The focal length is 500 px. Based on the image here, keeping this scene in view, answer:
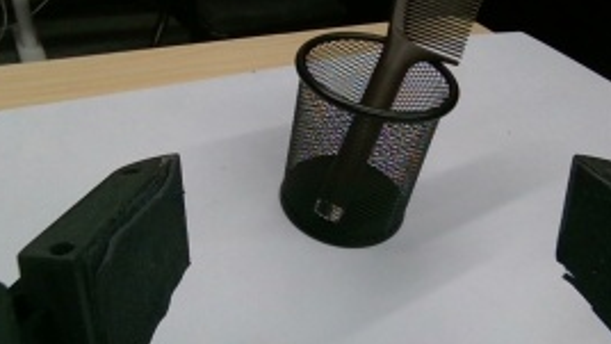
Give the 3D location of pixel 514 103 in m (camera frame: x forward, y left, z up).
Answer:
(0.471, -0.204, 0.067)

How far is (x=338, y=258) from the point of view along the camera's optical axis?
28.7 centimetres

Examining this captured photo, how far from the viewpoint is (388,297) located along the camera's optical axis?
270 millimetres

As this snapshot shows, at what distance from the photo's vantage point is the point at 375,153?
9.88 inches

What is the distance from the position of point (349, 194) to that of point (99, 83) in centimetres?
26.1

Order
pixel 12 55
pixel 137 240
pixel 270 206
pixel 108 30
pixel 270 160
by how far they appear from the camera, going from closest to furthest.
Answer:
pixel 137 240
pixel 270 206
pixel 270 160
pixel 12 55
pixel 108 30

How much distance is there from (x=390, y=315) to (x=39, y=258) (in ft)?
0.719

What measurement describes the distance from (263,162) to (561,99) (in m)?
0.341

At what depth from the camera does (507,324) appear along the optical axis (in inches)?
10.50

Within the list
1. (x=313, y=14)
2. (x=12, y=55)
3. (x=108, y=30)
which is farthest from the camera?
(x=108, y=30)

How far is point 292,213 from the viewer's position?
30.1 cm

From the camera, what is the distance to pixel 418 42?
0.925 feet

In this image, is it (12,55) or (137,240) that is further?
(12,55)

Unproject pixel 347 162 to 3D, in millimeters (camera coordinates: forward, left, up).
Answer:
(258, -22, 5)

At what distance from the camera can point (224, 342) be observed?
0.235 m

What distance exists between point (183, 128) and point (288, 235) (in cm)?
12.4

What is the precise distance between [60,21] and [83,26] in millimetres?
78

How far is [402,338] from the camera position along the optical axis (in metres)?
0.251

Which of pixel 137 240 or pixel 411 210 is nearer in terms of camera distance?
pixel 137 240

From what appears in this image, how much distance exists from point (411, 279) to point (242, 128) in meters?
0.170

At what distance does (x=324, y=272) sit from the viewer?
10.91 inches

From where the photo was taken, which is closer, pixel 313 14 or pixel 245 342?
pixel 245 342

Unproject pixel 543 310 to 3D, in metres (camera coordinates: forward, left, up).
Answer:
(0.278, -0.140, -0.082)
